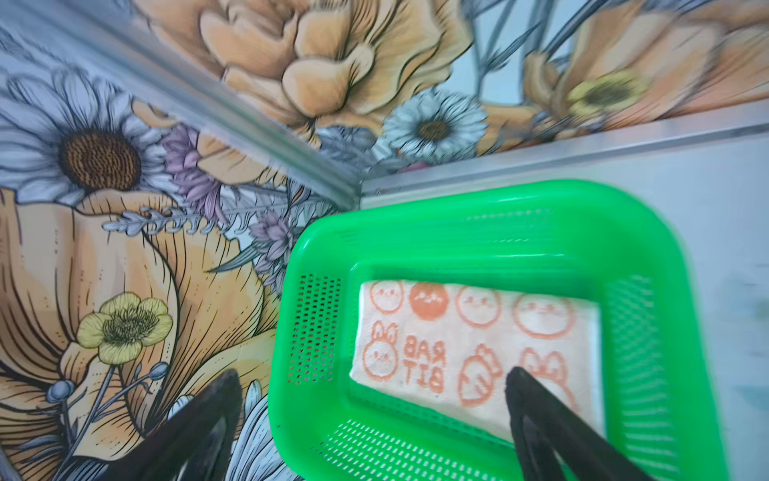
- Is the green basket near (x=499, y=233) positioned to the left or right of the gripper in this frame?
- right
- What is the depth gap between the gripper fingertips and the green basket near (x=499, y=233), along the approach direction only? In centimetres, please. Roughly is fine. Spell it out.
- eighteen centimetres
